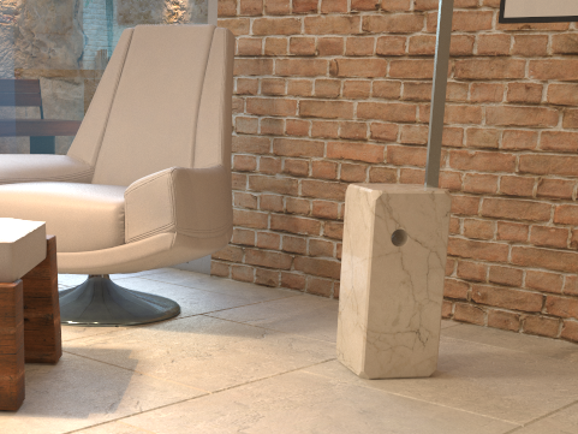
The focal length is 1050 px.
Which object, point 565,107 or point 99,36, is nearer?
point 565,107

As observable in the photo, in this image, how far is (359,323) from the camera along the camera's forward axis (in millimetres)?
2906

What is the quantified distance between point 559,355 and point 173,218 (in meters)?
1.26

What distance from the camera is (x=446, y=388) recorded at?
2.84 metres

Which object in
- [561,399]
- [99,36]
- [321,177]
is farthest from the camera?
[99,36]

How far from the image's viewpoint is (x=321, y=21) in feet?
13.1

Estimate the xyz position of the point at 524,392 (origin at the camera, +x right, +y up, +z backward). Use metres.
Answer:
(0.63, -0.47, -2.84)

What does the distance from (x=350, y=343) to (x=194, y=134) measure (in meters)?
1.21

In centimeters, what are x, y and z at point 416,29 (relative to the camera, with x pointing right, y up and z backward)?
(43, 62, -376)

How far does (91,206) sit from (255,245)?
1143 mm

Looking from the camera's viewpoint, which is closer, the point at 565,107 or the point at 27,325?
the point at 27,325

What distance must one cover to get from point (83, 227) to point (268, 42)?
1268 mm

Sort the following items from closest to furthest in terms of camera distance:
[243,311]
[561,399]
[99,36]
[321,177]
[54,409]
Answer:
[54,409]
[561,399]
[243,311]
[321,177]
[99,36]

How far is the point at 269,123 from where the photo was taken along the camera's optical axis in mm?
4183

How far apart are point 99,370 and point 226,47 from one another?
59.9 inches

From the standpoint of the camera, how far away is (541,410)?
2674mm

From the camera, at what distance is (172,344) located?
10.5ft

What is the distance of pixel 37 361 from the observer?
2.89m

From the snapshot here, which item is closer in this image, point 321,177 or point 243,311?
point 243,311

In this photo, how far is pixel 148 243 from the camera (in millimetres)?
3178

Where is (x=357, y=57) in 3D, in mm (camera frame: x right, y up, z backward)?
(238, 556, -3915)

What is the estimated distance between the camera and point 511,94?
11.7 ft

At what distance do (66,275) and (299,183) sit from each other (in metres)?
1.05
